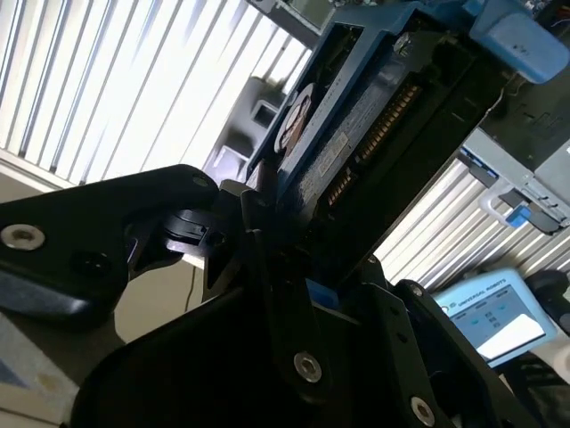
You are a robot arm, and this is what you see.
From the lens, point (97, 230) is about 0.076 m away.
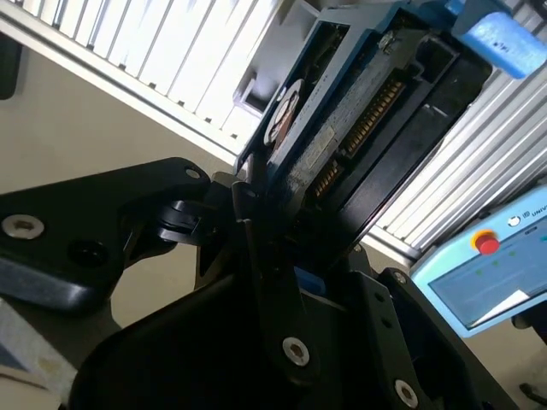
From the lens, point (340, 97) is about 0.119 m away.
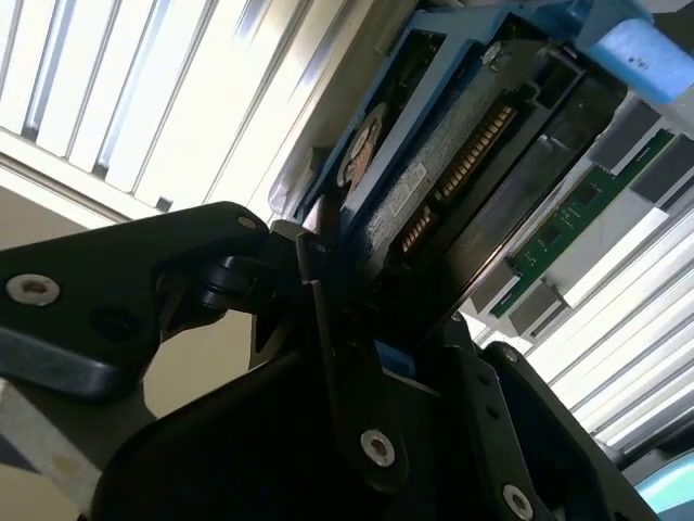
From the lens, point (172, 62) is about 0.227 m away.
